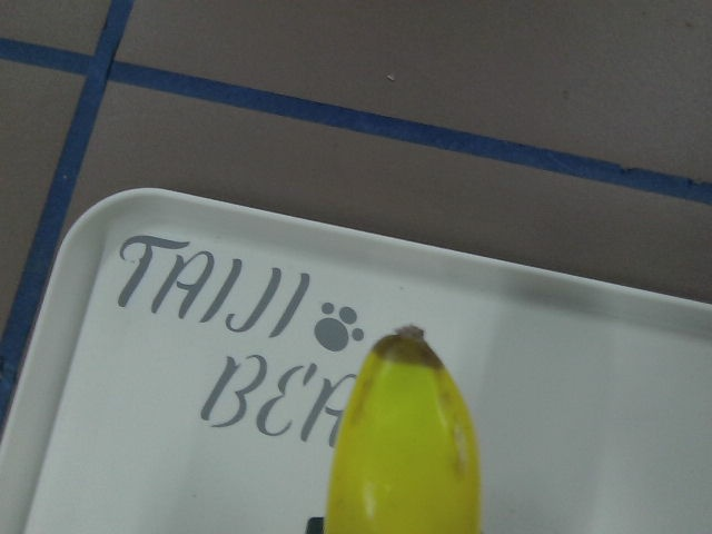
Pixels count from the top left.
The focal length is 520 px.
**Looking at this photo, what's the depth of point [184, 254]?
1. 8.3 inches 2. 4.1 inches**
1.

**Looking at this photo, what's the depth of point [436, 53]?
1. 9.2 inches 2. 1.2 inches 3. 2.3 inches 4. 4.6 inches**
1.

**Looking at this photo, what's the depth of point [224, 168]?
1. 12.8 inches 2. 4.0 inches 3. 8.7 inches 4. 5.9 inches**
3.

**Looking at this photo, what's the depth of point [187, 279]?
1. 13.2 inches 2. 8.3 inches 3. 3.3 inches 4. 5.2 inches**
2.

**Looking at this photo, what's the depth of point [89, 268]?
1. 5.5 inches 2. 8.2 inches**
2.

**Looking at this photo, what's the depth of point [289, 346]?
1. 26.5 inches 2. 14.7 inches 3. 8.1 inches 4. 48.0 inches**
3.

